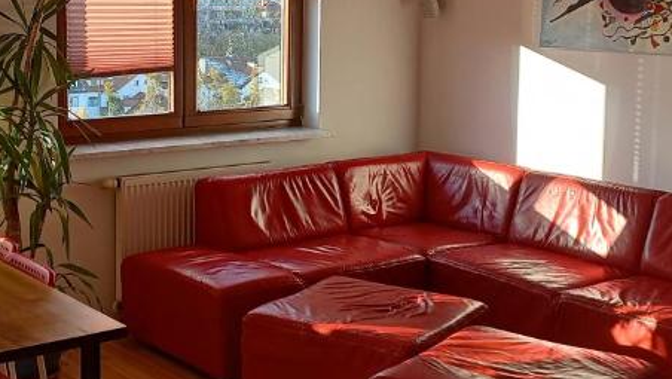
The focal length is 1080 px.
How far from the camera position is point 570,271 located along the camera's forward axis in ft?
16.8

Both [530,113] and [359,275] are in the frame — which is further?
[530,113]

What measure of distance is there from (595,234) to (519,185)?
1.81 feet

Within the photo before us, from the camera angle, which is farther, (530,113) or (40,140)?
(530,113)

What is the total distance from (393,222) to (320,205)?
21.4 inches

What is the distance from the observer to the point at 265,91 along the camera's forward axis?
6109 millimetres

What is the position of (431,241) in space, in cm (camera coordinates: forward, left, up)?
(566, -48, -26)

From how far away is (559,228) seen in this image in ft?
18.2

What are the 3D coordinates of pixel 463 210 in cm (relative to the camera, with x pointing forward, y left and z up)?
(605, -69, -11)

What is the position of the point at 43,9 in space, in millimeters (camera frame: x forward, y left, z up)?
(4690, 1300, 799)

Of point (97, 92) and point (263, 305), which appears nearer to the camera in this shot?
point (263, 305)

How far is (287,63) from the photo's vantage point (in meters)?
6.17

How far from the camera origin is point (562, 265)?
5220 mm

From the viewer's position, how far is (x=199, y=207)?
5.46 m

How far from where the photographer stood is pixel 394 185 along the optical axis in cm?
611

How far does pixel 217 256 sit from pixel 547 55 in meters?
2.11

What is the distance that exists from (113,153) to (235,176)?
25.1 inches

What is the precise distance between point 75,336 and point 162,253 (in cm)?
247

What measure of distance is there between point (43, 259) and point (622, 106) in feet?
9.70

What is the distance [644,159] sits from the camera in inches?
218

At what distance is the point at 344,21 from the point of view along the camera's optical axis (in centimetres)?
619
